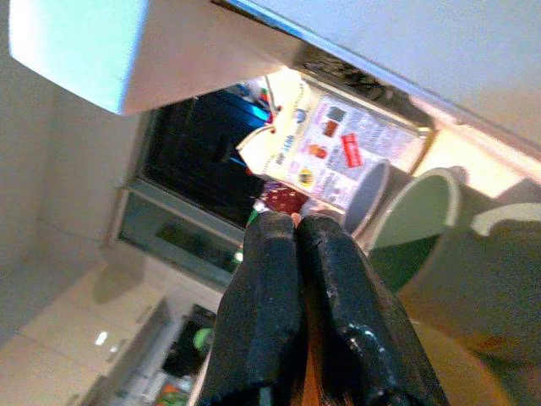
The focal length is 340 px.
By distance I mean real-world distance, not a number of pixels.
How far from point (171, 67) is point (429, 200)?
0.16 metres

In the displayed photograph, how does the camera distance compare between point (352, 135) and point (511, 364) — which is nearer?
point (511, 364)

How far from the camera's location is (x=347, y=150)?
42.1 centimetres

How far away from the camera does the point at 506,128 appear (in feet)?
0.27

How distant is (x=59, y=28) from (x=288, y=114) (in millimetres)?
352

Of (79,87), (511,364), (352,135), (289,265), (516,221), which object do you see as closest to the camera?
(289,265)

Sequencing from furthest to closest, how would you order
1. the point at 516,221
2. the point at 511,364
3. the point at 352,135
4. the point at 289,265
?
1. the point at 352,135
2. the point at 511,364
3. the point at 516,221
4. the point at 289,265

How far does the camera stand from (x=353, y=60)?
8.5 cm

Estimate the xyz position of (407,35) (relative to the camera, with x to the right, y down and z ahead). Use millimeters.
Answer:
(32, -38, 78)

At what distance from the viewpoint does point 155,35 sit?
0.10m

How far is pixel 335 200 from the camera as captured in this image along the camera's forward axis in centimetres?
44.7

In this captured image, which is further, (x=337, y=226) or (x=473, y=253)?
(x=473, y=253)

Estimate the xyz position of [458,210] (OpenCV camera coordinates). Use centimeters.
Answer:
(8.6, 0.5, 15.3)

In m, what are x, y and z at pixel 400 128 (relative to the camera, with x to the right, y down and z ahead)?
(0.155, -0.083, 0.400)

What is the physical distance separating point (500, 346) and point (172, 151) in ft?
2.23

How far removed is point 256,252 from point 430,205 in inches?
6.65

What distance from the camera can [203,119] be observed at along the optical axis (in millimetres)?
695

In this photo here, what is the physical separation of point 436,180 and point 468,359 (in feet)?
0.33

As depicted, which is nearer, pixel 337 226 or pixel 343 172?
pixel 337 226

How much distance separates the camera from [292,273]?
62mm

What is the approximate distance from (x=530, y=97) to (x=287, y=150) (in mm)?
365

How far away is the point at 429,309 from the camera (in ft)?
0.53

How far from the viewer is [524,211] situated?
130 mm
